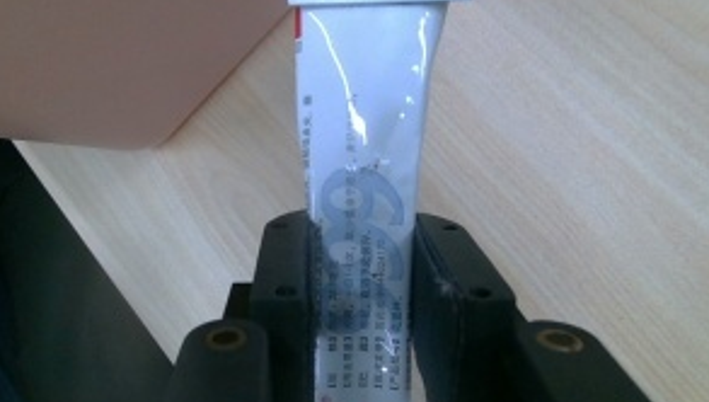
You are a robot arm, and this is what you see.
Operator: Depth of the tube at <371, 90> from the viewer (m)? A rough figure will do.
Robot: In camera coordinates, the tube at <371, 90> has a depth of 0.09m.
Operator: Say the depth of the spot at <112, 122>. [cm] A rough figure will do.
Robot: The depth of the spot at <112, 122> is 18cm.
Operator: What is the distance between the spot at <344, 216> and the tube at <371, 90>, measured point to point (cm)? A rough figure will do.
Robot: A straight line from the spot at <344, 216> to the tube at <371, 90> would be 2cm long.
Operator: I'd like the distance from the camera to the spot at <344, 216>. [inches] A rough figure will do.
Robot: The z-distance from the camera to the spot at <344, 216> is 4in.
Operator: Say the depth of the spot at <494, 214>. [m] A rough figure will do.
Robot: The spot at <494, 214> sits 0.20m from the camera.
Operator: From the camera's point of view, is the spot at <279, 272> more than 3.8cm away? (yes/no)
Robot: Yes
